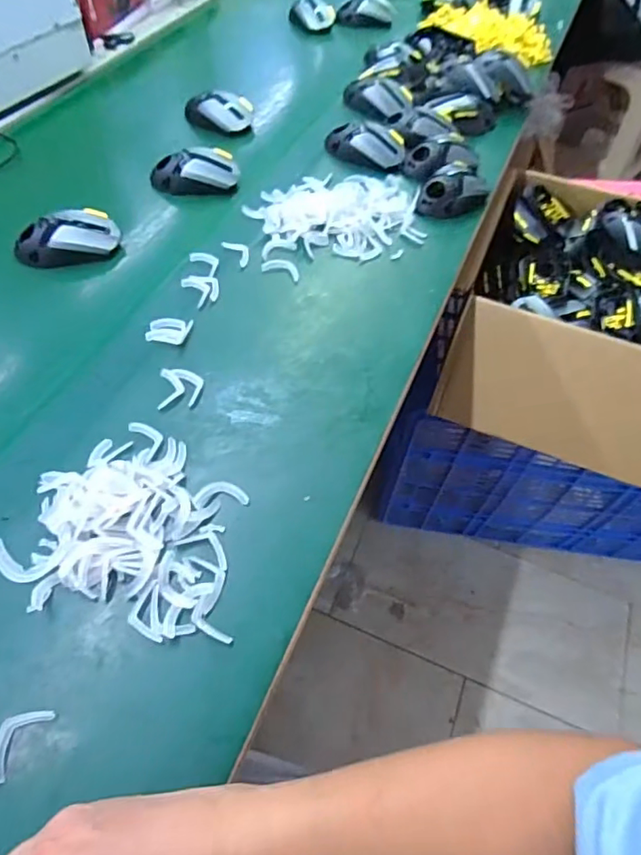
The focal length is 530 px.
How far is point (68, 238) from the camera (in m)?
0.61
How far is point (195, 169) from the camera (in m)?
0.70
